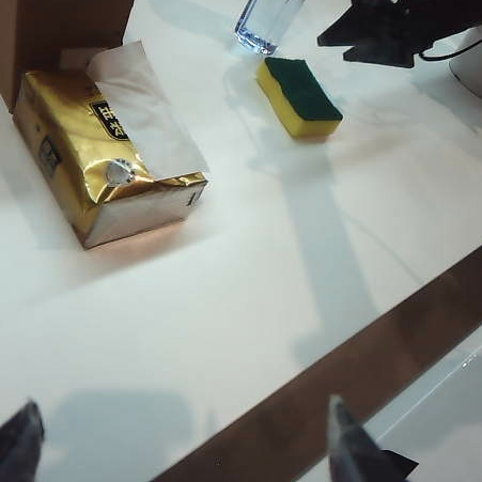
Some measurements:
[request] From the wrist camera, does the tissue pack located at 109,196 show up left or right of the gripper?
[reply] left
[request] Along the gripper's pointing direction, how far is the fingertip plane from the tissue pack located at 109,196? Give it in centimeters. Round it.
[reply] 24 cm
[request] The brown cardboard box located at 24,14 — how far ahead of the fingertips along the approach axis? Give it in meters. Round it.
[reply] 0.31 m
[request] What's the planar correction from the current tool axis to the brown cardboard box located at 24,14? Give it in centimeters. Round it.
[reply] left: 14 cm; up: 4 cm
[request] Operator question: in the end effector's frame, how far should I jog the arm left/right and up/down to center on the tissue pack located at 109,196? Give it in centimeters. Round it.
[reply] left: 8 cm; down: 7 cm
